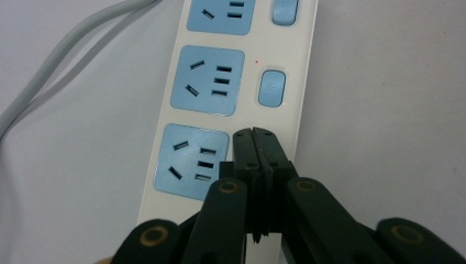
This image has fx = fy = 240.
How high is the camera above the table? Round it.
0.14 meters.
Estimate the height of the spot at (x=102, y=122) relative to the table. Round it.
0.00 meters.
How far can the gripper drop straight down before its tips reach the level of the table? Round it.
0.03 meters.
